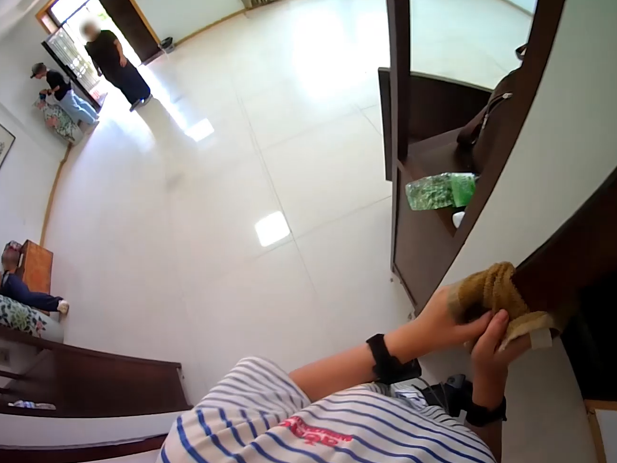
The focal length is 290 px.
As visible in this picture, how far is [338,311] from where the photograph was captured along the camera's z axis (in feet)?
4.664

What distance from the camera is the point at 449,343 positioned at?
302 millimetres

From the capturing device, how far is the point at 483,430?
27.7 cm

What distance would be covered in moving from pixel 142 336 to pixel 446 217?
1.871 metres

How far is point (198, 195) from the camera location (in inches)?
79.30

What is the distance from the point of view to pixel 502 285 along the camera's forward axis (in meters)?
0.255

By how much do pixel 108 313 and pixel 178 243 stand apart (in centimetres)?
79.4

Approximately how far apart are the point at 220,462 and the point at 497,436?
0.389 meters

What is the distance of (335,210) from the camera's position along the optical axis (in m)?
1.603

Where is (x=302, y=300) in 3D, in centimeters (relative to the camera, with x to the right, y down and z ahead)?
(-3.6, 36.0, 150.3)

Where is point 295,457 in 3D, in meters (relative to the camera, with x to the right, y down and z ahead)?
(-0.013, 0.157, 0.159)

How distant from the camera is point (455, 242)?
544 mm

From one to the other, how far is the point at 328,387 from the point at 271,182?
5.383ft

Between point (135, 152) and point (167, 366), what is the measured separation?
2717mm

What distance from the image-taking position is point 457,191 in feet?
1.853

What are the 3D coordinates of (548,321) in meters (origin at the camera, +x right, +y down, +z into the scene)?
(0.224, 0.076, 0.194)

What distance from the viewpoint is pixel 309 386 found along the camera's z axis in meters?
0.335
